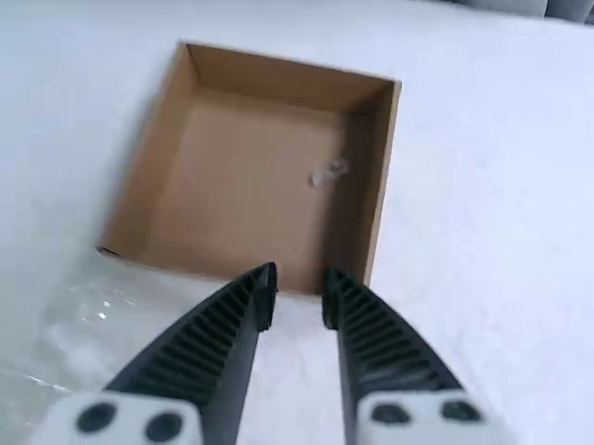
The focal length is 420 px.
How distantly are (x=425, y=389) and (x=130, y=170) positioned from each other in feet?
0.730

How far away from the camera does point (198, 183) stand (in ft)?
0.965

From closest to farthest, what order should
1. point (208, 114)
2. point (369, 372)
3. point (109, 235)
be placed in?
point (369, 372), point (109, 235), point (208, 114)

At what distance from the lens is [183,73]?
28.7cm

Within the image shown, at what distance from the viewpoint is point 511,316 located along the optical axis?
27.9cm

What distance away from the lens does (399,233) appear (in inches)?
11.49

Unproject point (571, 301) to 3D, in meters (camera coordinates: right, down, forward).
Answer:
(0.180, 0.054, 0.284)

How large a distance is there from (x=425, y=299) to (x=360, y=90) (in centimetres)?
14.9

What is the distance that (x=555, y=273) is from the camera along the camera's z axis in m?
0.289

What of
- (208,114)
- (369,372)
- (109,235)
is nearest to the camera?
(369,372)

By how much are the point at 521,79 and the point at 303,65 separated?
0.185 metres

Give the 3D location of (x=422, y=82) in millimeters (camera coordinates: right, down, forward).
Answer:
(93, -110, 330)

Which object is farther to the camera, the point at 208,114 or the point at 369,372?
the point at 208,114

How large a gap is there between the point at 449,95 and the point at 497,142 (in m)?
0.051

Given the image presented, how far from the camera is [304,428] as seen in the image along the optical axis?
0.254m

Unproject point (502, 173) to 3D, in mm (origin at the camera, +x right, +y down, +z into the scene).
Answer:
(146, -36, 310)

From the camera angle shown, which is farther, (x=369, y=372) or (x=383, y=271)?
(x=383, y=271)

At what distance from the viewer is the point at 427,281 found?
28.3 centimetres

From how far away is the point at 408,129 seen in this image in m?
0.317

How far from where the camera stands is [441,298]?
28.0 cm

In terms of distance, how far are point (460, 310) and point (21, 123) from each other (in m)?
0.335

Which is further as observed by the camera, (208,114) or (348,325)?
(208,114)

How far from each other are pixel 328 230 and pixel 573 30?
0.277 metres
